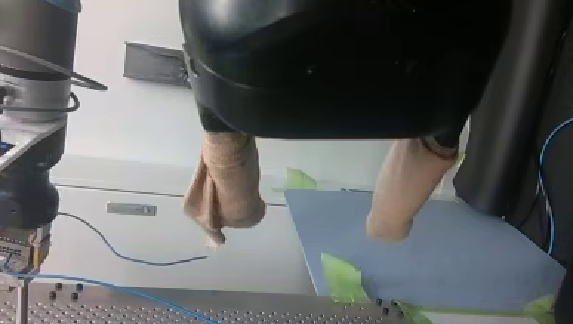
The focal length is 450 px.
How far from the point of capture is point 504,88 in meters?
1.226

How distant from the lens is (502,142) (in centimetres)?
122.7

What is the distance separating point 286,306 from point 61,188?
675 mm

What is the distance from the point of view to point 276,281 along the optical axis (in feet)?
4.034

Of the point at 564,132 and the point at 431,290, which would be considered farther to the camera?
the point at 564,132

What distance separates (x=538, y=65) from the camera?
117.0 cm

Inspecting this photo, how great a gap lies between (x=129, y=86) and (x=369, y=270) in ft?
2.810

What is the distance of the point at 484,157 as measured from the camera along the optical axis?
1.272 meters

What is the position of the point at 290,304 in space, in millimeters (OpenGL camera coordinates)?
(7, -237, -740)

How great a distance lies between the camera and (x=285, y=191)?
1.237 m

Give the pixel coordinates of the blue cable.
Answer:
(165, 301)

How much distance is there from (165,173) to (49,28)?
3.064 ft

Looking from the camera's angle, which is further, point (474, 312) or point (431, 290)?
point (431, 290)

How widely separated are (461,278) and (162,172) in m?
0.844

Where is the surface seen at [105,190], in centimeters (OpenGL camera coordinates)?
(-44.2, -6.9, -111.1)

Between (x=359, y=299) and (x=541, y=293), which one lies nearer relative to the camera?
(x=359, y=299)

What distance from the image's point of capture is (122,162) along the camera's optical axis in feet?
4.406

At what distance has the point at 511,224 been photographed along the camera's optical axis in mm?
1267
